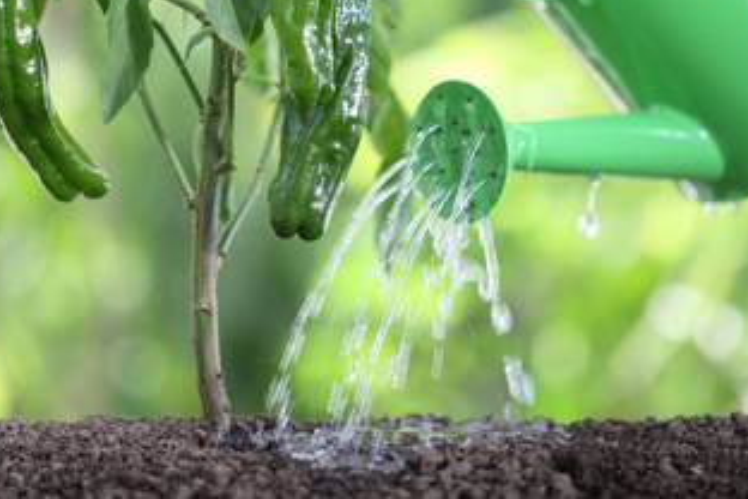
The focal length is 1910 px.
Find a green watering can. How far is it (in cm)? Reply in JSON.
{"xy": [682, 20], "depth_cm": 64.1}
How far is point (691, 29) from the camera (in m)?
0.64
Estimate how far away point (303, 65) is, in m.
0.55
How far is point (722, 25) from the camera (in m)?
0.64
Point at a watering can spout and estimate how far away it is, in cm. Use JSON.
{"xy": [547, 147], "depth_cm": 61.9}
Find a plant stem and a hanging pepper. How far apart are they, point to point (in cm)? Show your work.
Plant stem: at (212, 233), depth ≈ 61.1 cm
Hanging pepper: at (351, 29), depth ≈ 57.4 cm
Gap across the image ≈ 7.8 cm
Depth gap = 61.1 − 57.4 = 3.7 cm
Distance = √(gap across the image² + depth gap²) = √(7.8² + 3.7²) = 8.6 cm
